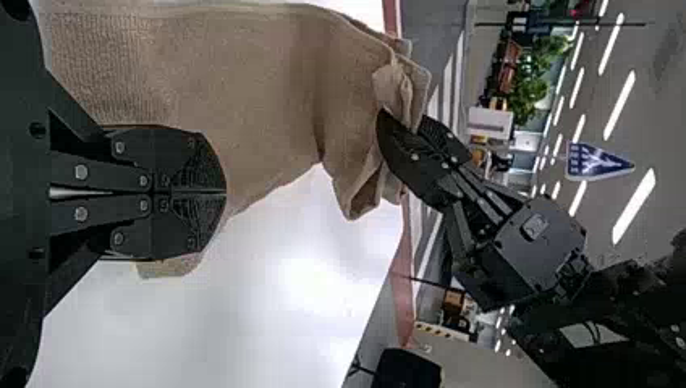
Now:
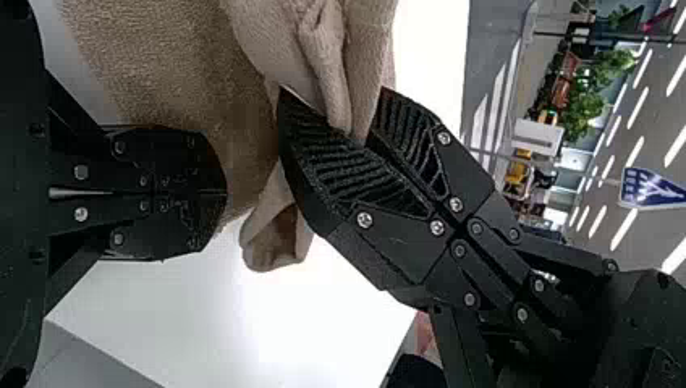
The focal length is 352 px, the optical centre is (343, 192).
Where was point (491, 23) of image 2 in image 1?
[433, 18]
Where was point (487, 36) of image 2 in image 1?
[431, 30]
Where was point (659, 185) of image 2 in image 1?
[600, 157]
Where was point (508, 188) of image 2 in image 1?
hidden
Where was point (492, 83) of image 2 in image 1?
[442, 75]
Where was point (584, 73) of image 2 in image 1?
[527, 59]
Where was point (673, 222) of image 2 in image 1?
[616, 189]
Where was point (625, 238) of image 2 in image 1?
[579, 210]
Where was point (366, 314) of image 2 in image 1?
[313, 311]
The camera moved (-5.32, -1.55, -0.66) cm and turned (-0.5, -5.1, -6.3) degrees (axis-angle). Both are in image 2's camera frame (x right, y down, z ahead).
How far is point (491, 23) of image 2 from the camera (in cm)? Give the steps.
Same point in image 1: (433, 18)
Lens distortion: small
With the camera's turn undone = (433, 18) rotated by (0.5, 5.1, 6.3) degrees = (487, 22)
Parallax in x = 487 - 491 = -4 px, too small to triangulate
Estimated depth: about 384.1 cm
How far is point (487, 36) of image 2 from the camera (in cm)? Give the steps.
Same point in image 1: (431, 30)
Lens distortion: small
With the camera's turn undone = (431, 30) rotated by (0.5, 5.1, 6.3) degrees = (484, 34)
Parallax in x = 484 - 487 = -3 px, too small to triangulate
Estimated depth: about 390.5 cm
